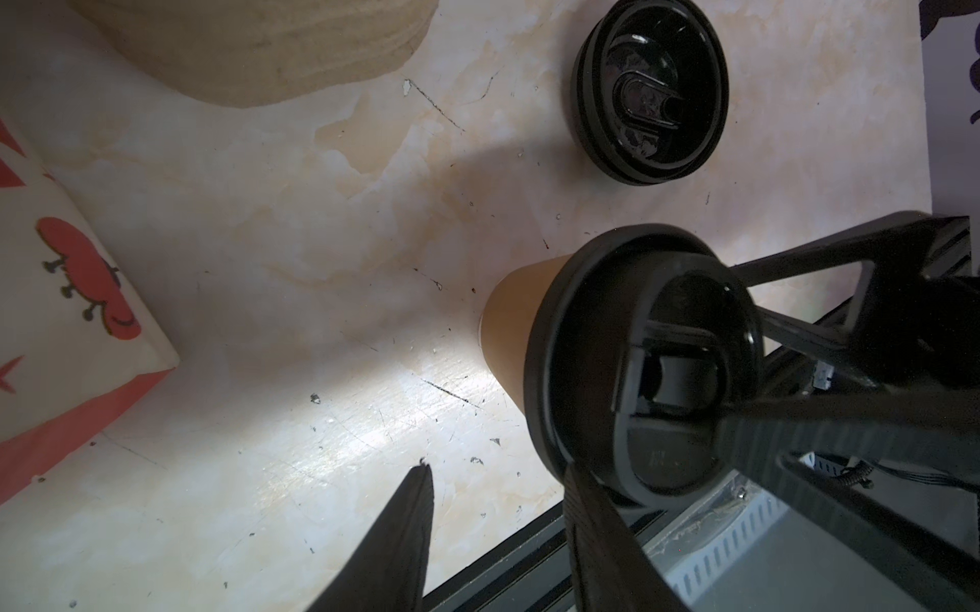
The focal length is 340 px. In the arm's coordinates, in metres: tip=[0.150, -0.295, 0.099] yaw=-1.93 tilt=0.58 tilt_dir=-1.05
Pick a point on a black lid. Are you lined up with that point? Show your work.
Black lid: at (651, 73)
Spot straight below the gripper: (428, 391)
Gap right in the image ≈ 0.128 m
Gap up in the image ≈ 0.168 m
Image right, in the arm's axes = (cos(yaw), sin(yaw)) = (cos(-1.93), sin(-1.93)) = (-0.352, -0.936)
Image up, in the arm's axes = (-sin(yaw), cos(yaw)) = (0.936, -0.352)
Move = gap right * image right + gap up * image up = 0.128 * (-0.352, -0.936) + 0.168 * (0.936, -0.352) = (0.112, -0.179) m
New position = tip + move = (0.150, -0.295) + (0.112, -0.179) = (0.262, -0.474) m
Length of the move = sqrt(0.112^2 + (-0.179)^2) = 0.211 m
Lined up (within 0.02 m)? 0.211 >= 0.02, so no
